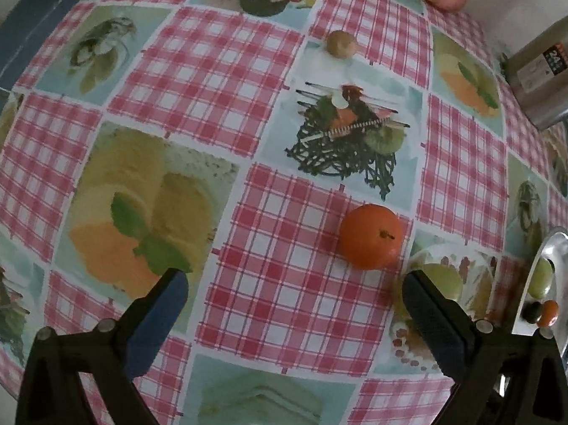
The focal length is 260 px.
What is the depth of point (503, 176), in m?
0.211
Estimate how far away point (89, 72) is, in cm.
15.5
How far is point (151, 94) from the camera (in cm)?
16.2
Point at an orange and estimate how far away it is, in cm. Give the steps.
Position in the image: (371, 231)
Edge pixels: (360, 269), (380, 206)
Apparent span = sqrt((380 - 360)^2 + (269 - 206)^2) = 66 px
Real span ≈ 3.9 cm
Depth = focal length * real span / apparent span = 260 * 3.9 / 66 = 15.4 cm
